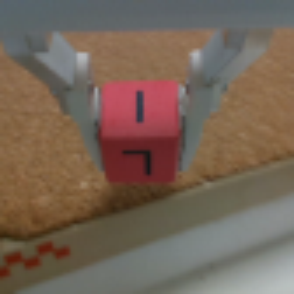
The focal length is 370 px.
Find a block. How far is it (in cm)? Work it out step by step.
Position in the image: (138, 134)
Opposite edges: (99, 131), (180, 131)
Size in the image = 180 - 99 = 81 px
Real size: about 3.7 cm
Distance = focal length * real size / size in the image = 370 * 3.7 / 81 = 16.9 cm
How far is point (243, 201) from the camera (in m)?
0.251
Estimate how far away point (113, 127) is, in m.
0.171
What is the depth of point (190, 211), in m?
0.233
